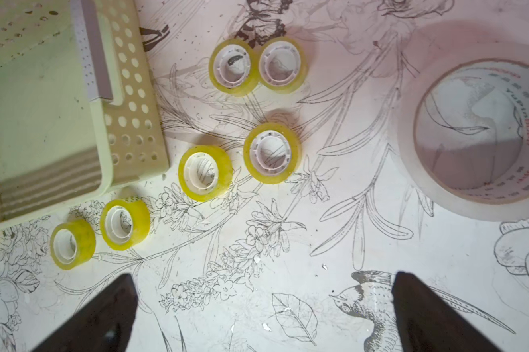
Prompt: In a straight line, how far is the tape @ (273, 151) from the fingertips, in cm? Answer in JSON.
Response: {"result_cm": 15.4}

